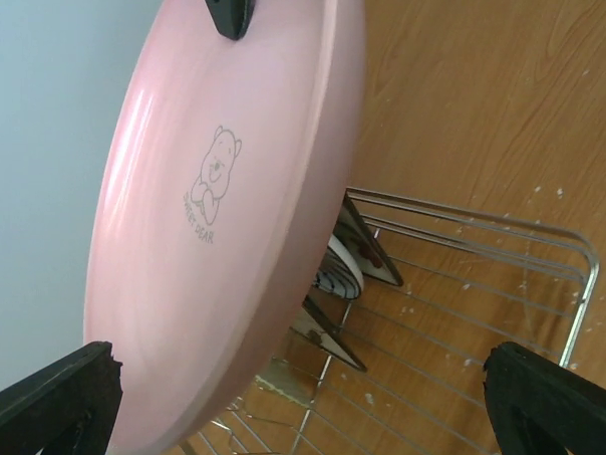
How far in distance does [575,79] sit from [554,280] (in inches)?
7.46

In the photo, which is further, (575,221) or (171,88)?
(575,221)

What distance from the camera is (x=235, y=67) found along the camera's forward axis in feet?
0.551

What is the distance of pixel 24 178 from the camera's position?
474 mm

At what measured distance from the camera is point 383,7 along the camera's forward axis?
564 mm

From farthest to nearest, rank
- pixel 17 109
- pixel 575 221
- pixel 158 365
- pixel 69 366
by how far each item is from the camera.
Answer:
pixel 17 109, pixel 575 221, pixel 158 365, pixel 69 366

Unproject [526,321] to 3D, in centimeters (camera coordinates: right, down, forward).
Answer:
(18.9, 8.0, 33.2)

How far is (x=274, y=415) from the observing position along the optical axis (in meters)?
0.481

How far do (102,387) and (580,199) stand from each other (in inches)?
14.86

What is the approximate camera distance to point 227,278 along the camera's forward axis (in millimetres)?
145

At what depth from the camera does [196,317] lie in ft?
0.510

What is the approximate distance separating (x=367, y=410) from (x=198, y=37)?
372 mm

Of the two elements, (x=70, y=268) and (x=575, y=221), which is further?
(x=70, y=268)

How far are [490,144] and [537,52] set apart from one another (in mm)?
103

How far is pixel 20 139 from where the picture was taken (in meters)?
0.458

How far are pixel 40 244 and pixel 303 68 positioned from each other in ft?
1.709

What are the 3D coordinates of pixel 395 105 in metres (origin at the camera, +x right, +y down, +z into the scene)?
(0.118, -0.154, 0.498)

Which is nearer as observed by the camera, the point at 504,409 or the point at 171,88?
the point at 504,409

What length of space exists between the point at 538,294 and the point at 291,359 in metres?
0.285

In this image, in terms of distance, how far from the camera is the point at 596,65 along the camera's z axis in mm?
354

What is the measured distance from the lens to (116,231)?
0.223 meters

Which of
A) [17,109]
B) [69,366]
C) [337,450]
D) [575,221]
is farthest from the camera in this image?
[17,109]

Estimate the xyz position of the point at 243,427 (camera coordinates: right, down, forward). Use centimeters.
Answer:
(-7.8, 25.9, 50.8)
